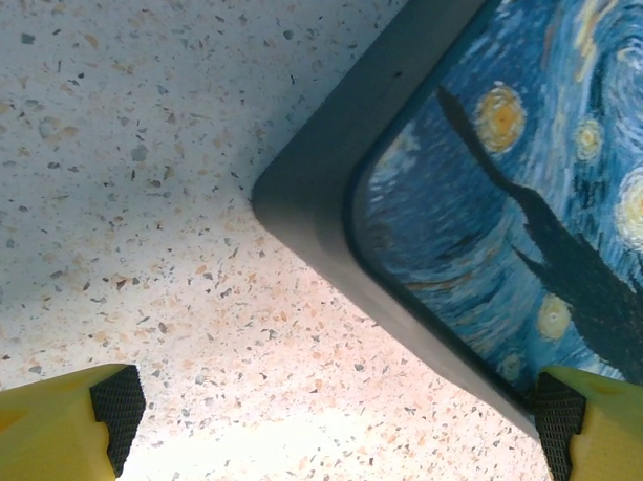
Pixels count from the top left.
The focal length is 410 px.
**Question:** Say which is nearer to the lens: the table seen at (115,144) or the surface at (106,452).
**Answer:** surface at (106,452)

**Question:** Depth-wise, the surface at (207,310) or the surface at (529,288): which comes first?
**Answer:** surface at (529,288)

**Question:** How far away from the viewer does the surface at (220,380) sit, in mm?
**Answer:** 139

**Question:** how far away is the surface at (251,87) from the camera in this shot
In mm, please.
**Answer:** 133

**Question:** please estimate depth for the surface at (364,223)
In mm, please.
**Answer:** 70

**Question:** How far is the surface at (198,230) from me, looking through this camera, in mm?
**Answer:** 131

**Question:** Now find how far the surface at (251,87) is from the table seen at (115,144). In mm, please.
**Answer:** 45

